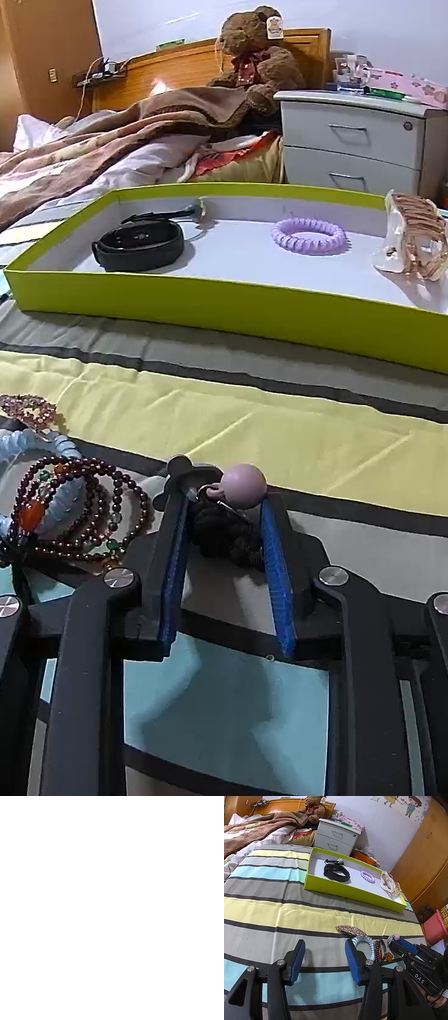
Question: Give the depth of the ball at (396, 937) relative to the camera. (Unit: centimeters) Round it. Just the number.
Answer: 18

Question: Which one's nearer, the spot at (327, 987) or the spot at (369, 896)?
Answer: spot at (327, 987)

Question: Of the two, the spot at (375, 870) and the spot at (409, 925), which is closest to the camera?
Answer: spot at (409, 925)

Question: Of the spot at (262, 954) and the spot at (367, 899), is the latter farther from the camera?
Answer: Yes.

Question: What is the distance between the camera and the spot at (320, 893) in centimeters? Round it. Just the number.
Answer: 20

Question: Measure how far the spot at (327, 987) and the ball at (396, 937) are from each other. (Unit: centimeters) Round it. Just the number.
Answer: 16

